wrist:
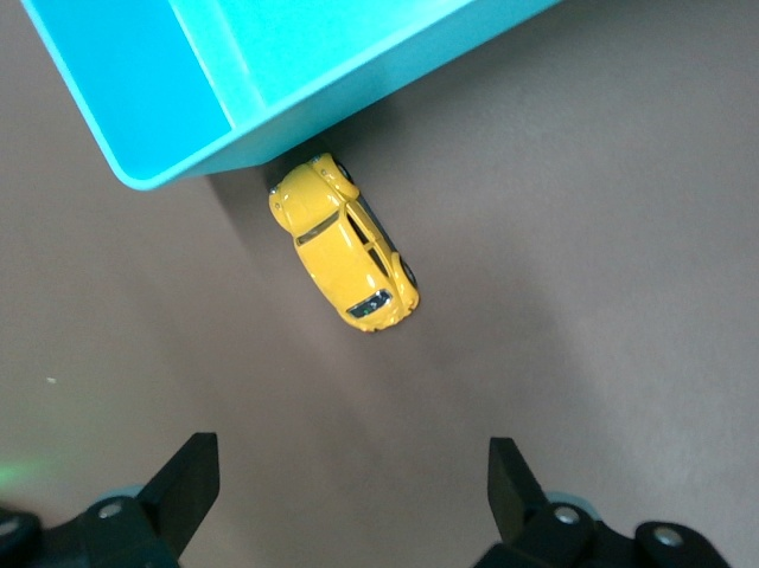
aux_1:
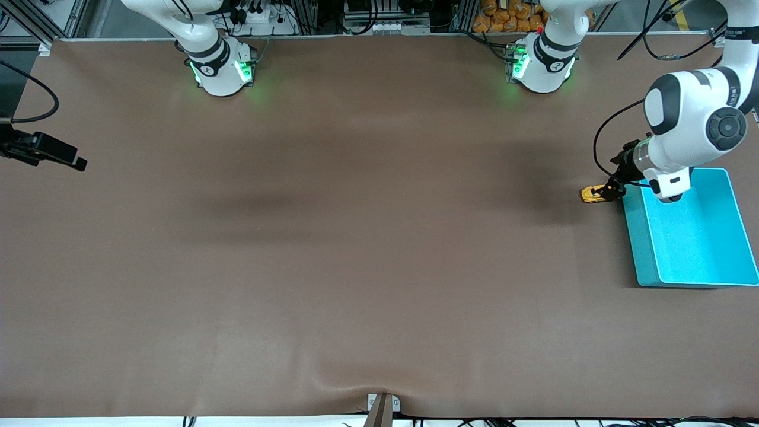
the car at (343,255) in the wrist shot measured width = 5cm.
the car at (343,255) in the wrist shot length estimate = 10cm.
